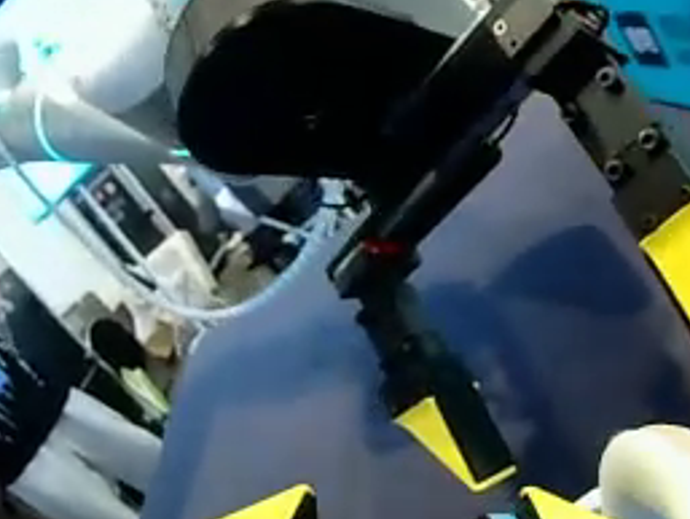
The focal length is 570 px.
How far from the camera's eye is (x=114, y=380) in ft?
9.654

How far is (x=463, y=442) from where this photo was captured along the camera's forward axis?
0.173 meters

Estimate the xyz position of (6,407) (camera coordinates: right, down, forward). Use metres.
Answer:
(-0.965, 0.394, 1.349)

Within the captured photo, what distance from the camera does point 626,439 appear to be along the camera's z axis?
3.77 inches

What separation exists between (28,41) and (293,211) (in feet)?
4.747

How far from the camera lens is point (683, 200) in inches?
4.35

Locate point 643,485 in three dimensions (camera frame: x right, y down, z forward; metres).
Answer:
(0.056, 0.043, 0.091)

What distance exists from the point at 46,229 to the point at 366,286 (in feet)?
12.619

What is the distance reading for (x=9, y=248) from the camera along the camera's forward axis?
2.932 metres

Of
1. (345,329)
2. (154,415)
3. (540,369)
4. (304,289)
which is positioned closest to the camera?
(540,369)

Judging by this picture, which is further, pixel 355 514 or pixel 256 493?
pixel 256 493

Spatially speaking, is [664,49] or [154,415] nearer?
[664,49]

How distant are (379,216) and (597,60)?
0.315 ft

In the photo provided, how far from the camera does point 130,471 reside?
152.8 cm

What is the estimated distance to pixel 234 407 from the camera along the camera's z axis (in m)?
0.562

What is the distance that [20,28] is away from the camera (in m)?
1.472

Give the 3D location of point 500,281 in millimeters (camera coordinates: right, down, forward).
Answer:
(117, 16, 413)

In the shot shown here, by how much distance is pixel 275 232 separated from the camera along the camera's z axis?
9.270 feet

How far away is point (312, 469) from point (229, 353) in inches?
14.05

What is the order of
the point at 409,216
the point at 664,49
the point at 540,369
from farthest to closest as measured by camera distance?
the point at 664,49
the point at 540,369
the point at 409,216

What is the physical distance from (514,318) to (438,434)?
0.670 ft

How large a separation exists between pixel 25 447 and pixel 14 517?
1550mm

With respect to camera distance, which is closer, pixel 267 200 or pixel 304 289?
pixel 304 289
